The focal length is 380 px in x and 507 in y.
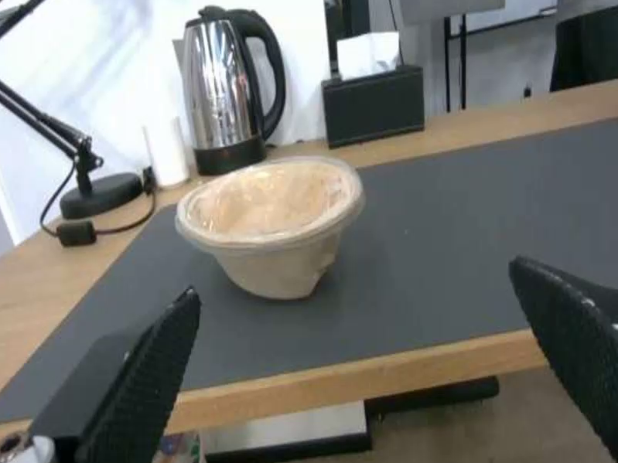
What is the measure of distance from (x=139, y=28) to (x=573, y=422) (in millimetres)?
1447

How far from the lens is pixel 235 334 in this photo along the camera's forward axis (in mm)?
292

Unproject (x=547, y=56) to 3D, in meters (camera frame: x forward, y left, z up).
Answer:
(2.732, -1.761, 0.971)

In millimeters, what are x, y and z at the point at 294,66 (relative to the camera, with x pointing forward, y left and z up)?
(842, 30, 272)

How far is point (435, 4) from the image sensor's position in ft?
6.07

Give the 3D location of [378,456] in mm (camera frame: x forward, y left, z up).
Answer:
(1137, -218, -524)

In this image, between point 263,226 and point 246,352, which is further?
point 263,226

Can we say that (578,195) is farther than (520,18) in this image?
No

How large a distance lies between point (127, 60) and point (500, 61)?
2.77 m

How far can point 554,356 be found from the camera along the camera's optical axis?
0.10m

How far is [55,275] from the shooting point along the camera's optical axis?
0.48 m

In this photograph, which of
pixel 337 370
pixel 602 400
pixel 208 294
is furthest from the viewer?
pixel 208 294

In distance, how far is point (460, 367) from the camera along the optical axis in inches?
9.08

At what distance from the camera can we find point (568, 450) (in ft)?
3.43

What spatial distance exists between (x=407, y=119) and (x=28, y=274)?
654mm

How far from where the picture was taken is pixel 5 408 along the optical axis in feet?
0.91

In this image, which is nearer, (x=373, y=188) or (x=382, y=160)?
(x=373, y=188)

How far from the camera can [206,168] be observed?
759mm

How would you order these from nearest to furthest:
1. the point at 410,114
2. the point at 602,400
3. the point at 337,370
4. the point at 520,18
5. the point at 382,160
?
1. the point at 602,400
2. the point at 337,370
3. the point at 382,160
4. the point at 410,114
5. the point at 520,18

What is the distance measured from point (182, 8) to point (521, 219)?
0.75 meters

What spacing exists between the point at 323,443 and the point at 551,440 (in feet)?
2.26

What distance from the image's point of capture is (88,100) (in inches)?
34.71

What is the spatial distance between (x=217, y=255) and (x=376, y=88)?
0.53 meters
